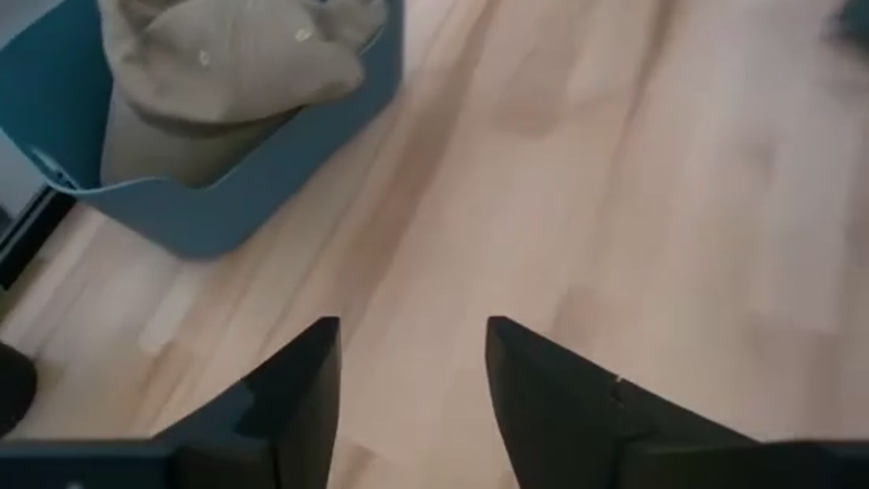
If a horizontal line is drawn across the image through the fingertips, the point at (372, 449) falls below it.
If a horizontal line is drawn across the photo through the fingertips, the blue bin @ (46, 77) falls above it.
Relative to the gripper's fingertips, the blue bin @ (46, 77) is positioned 0.24 m left, 0.05 m up and 0.28 m forward.
